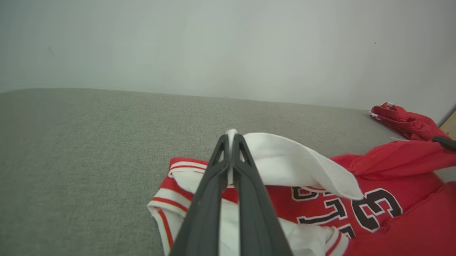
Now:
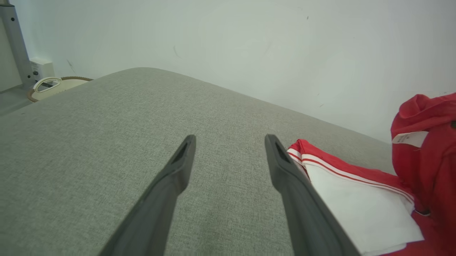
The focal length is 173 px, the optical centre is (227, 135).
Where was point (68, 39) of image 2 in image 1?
out of view
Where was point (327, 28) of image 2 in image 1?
out of view
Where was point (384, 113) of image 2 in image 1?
[323, 76]
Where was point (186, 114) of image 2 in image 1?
[56, 176]
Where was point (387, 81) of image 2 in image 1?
[321, 43]
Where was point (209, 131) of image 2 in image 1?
[102, 200]
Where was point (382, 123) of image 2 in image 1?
[323, 86]
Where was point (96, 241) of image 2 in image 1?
out of view
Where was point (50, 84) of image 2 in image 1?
out of view
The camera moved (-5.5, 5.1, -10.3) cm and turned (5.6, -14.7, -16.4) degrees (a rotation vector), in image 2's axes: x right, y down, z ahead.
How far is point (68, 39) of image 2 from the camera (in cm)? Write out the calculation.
In image 1: out of view, so can't triangulate
Depth ~ 62.1 cm
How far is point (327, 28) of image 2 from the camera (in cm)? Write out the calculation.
In image 1: out of view, so can't triangulate
Depth ~ 50.7 cm
